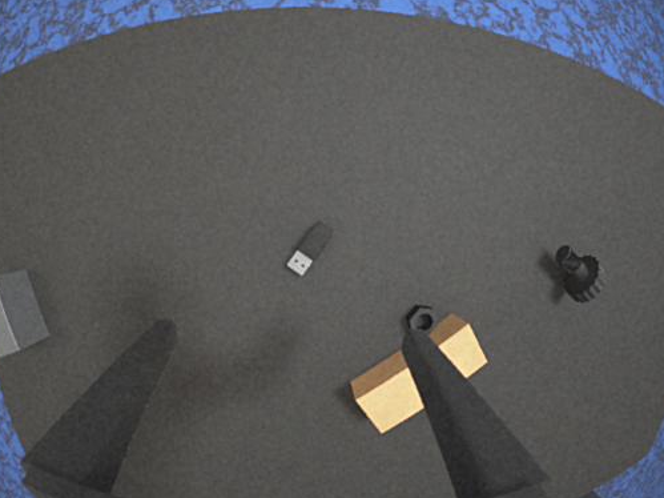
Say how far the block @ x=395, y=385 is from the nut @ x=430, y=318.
5.2 centimetres

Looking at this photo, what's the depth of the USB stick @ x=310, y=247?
20.3 centimetres

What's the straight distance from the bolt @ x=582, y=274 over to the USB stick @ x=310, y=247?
21.4 centimetres

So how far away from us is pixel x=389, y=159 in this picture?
21.2 centimetres

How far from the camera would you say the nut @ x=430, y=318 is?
21.9 centimetres

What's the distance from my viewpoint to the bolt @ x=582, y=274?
20.7 centimetres

